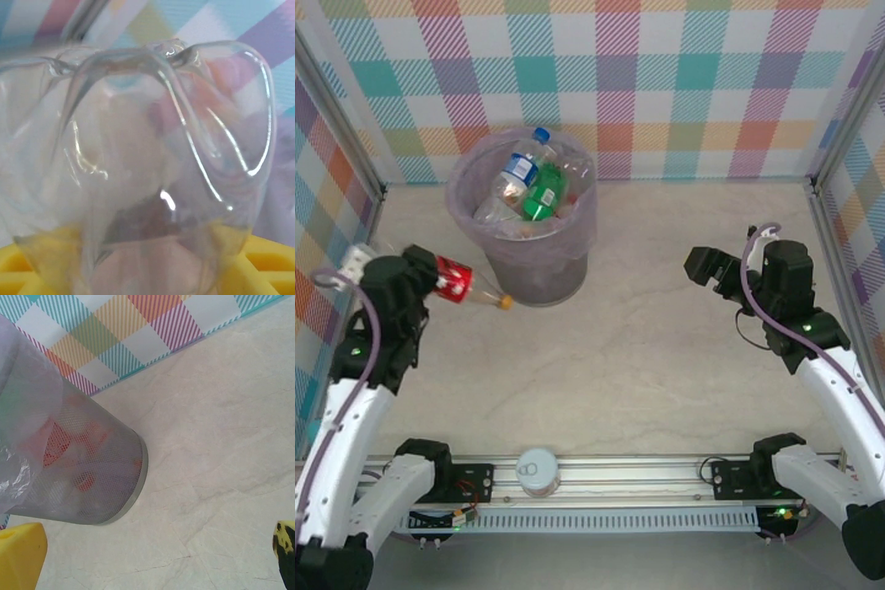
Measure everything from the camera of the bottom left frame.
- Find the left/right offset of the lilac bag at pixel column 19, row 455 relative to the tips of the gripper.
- 15 cm left
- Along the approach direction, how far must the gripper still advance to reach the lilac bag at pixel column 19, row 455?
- approx. 16 cm
